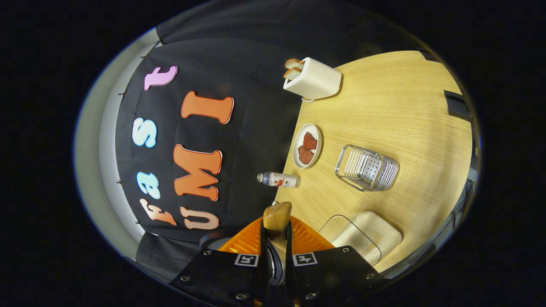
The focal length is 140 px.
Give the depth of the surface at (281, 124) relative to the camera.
It's 74.3 cm away.

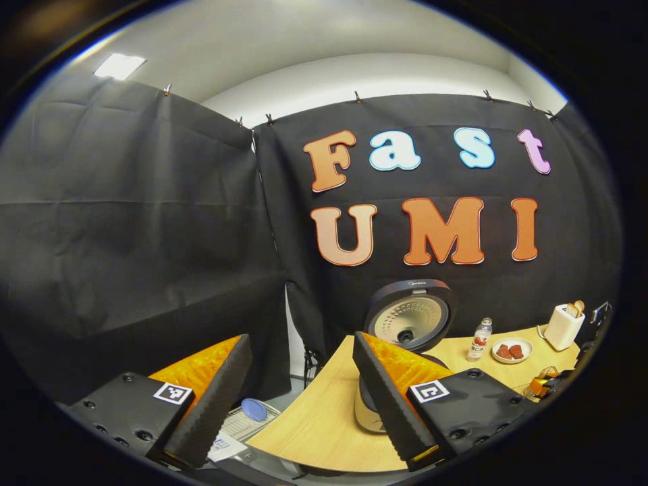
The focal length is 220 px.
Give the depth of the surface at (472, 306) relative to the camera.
It's 76.2 cm away.

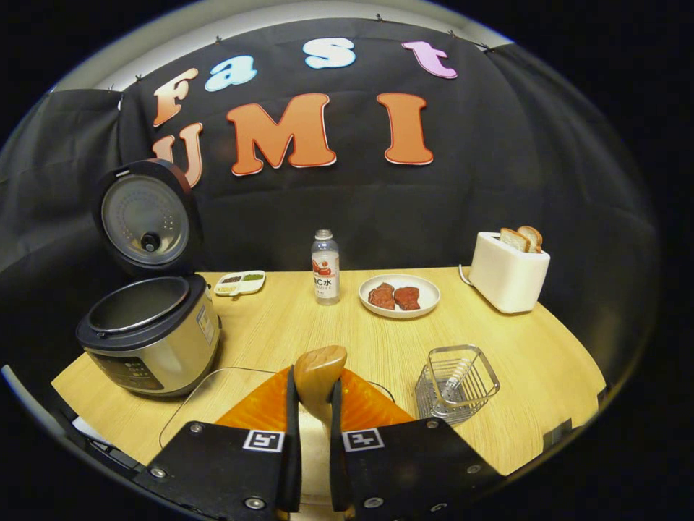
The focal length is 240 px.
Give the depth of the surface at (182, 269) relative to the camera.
It's 36.9 cm away.

